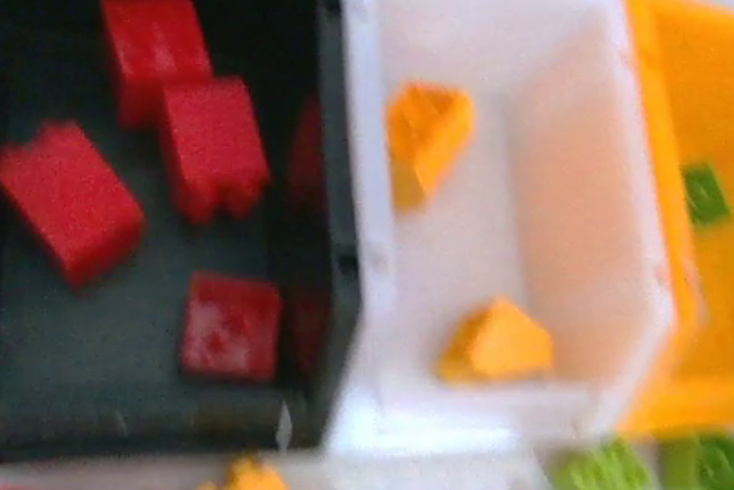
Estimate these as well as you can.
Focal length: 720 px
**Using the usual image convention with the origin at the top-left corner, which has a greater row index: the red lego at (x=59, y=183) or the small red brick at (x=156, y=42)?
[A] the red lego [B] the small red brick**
A

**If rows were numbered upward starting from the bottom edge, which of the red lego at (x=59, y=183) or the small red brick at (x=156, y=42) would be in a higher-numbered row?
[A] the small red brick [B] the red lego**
A

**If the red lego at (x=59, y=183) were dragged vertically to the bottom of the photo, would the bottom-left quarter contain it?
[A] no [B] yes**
B

